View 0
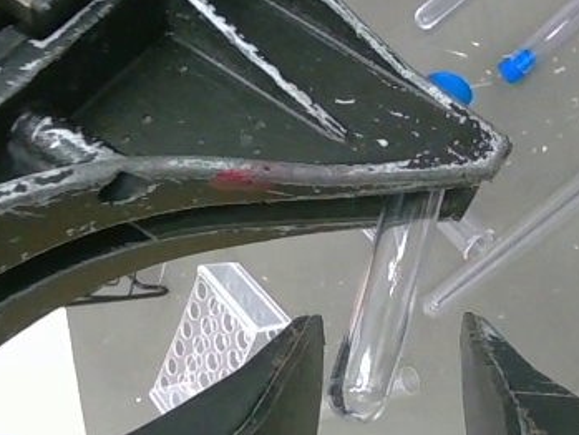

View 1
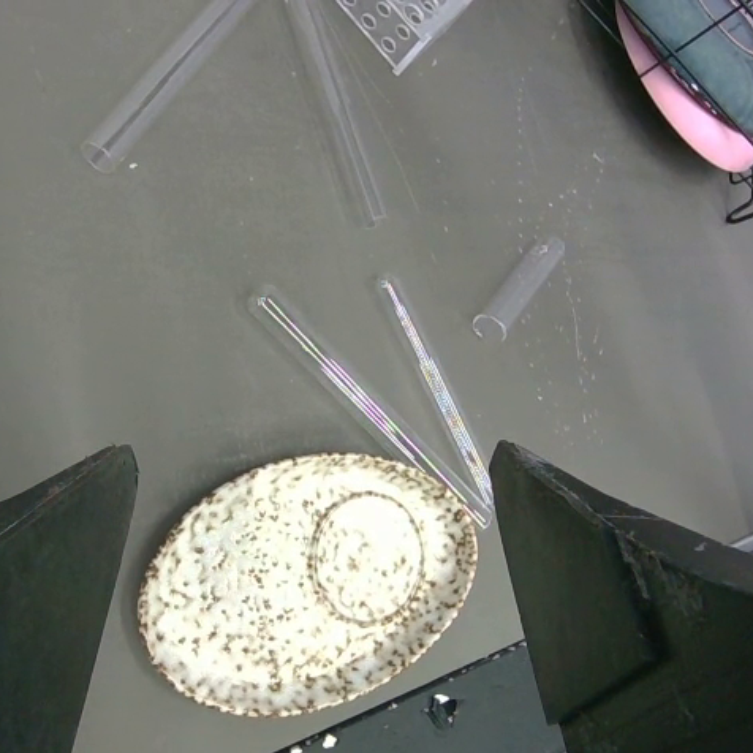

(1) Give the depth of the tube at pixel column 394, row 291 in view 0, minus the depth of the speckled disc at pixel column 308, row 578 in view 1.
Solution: -16.3 cm
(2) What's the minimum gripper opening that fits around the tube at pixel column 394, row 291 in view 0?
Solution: approximately 1.1 cm
